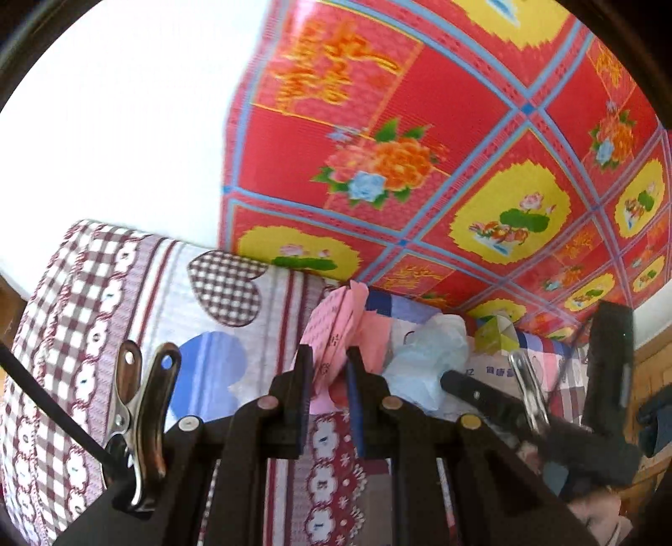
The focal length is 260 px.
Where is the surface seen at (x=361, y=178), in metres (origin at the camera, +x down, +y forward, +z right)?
(-0.069, 0.154, 0.022)

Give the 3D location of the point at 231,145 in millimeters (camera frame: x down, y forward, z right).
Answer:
(-87, 134, -59)

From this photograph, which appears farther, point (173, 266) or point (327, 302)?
point (173, 266)

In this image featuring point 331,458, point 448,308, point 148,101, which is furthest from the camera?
point 448,308

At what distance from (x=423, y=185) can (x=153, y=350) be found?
0.23 metres

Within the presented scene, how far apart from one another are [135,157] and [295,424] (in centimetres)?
20.6

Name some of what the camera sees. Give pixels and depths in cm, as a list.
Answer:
- pink paper [332, 336]: 12.5 cm

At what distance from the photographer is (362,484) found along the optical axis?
16.8 centimetres

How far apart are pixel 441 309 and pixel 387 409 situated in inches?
10.42

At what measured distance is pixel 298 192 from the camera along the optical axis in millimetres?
166

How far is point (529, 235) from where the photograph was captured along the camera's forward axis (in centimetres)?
17.9

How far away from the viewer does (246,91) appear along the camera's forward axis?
103 millimetres

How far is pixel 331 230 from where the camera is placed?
200mm

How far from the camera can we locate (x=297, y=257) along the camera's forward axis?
0.765 ft

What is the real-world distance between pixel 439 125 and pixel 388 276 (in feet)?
0.53

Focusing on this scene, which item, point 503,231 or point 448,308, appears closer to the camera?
point 503,231

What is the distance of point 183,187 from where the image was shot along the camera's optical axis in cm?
16.7

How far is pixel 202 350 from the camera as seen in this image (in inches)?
7.15
